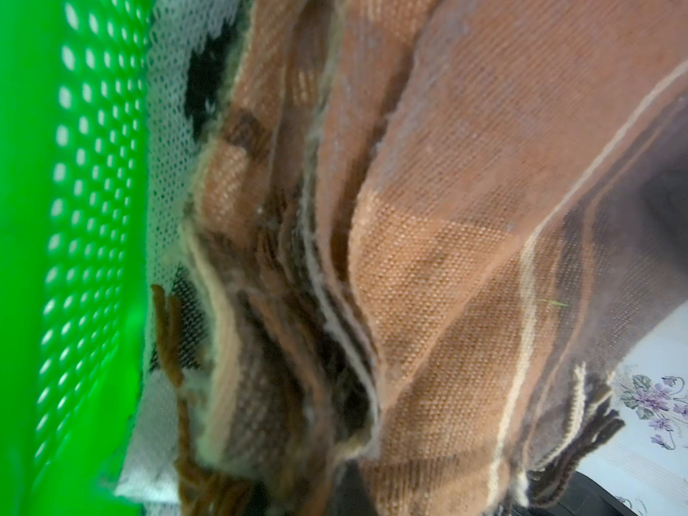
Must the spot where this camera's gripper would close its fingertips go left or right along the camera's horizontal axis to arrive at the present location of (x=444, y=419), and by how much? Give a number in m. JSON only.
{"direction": "right", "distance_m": 0.045}

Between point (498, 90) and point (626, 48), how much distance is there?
0.047m

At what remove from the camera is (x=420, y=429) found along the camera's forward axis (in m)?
0.103

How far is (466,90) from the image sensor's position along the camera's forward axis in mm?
79

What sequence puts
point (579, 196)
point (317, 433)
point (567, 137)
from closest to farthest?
point (317, 433) → point (567, 137) → point (579, 196)

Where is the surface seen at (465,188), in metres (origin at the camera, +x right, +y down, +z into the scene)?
(0.034, -0.019, 0.086)

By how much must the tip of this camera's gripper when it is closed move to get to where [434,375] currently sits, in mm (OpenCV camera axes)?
(41, -10, 12)

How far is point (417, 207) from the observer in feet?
0.268

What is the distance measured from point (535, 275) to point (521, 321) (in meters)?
0.018

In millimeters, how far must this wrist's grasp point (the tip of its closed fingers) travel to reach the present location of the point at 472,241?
74

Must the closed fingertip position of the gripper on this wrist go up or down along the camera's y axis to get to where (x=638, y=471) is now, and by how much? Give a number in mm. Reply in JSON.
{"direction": "down", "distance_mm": 301}

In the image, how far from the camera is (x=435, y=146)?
0.079 m

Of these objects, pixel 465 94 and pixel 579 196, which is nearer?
pixel 465 94

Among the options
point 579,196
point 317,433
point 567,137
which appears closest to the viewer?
point 317,433

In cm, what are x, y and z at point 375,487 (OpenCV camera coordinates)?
(1.0, 6.9, 9.6)

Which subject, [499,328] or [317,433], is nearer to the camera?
[317,433]

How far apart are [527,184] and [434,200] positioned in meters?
0.034

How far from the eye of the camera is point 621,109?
0.104m

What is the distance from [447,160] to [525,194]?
3.4 centimetres

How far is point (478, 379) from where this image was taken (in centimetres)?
11.1

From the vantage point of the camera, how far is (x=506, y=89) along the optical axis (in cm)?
8.2

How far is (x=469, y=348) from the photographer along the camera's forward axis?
0.361 feet

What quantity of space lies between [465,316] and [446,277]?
0.024 metres

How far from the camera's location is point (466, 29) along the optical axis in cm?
7.5

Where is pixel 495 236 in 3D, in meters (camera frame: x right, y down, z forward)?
(0.049, -0.007, 0.100)

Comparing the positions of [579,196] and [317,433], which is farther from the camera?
[579,196]

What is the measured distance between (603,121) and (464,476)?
0.125 m
